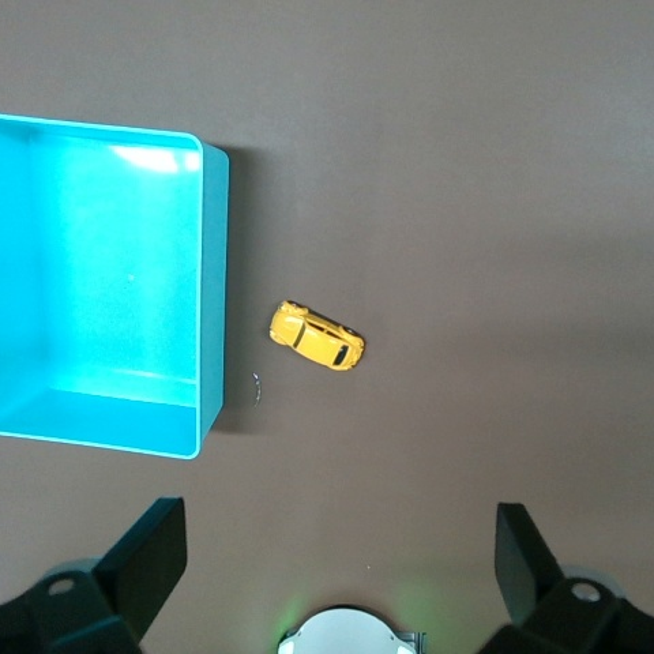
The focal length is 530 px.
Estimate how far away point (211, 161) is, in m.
0.495
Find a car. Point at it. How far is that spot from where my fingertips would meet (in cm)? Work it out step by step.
Where the fingertips would meet: at (341, 532), depth: about 16.4 cm
Car: at (330, 344), depth: about 57.5 cm
Ahead = object depth - fingertip depth = 57.5 - 16.4 = 41.1 cm
Right of the fingertips: about -3.8 cm
Down from the fingertips: about -5.0 cm
Distance = sqrt(ahead^2 + right^2 + down^2) = sqrt(41.1^2 + (-3.8)^2 + (-5.0)^2) = 41.6 cm
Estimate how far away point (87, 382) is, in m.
0.640
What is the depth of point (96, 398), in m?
0.637
